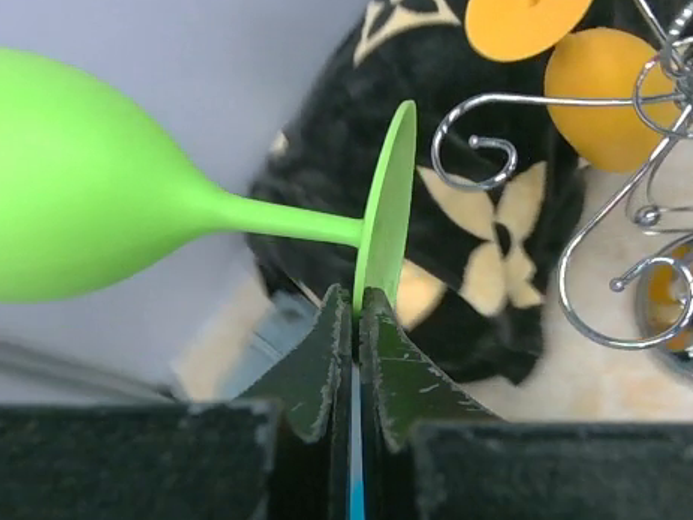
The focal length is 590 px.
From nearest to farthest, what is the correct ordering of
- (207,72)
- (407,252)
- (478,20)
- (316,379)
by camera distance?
1. (316,379)
2. (478,20)
3. (407,252)
4. (207,72)

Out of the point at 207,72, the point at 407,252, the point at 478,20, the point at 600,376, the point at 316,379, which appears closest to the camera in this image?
the point at 316,379

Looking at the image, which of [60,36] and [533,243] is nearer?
[533,243]

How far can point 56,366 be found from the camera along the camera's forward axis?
2.404 ft

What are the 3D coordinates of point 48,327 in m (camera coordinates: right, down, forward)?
(-0.364, 0.082, 0.721)

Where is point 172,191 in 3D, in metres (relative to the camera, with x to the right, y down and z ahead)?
(-0.047, -0.019, 0.158)

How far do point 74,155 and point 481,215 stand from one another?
0.386 meters

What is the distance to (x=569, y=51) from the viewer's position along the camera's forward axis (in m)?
0.347

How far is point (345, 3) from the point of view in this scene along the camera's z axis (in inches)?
28.46

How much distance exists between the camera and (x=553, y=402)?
547 mm

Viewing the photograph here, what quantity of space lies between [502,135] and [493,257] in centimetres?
10.9

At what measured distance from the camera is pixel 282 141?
2.053 feet

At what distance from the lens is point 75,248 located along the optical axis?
0.501ft

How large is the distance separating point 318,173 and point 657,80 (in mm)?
302

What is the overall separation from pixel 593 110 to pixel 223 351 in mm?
593

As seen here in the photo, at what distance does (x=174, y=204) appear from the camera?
0.158 metres

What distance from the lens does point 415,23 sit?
535mm

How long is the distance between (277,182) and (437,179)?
0.180 m

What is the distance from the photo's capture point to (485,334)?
1.706 feet

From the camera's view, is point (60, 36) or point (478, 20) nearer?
point (478, 20)

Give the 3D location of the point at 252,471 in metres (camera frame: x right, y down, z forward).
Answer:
(-0.005, 0.012, 0.033)

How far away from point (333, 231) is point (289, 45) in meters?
0.616

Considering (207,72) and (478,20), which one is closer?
(478,20)
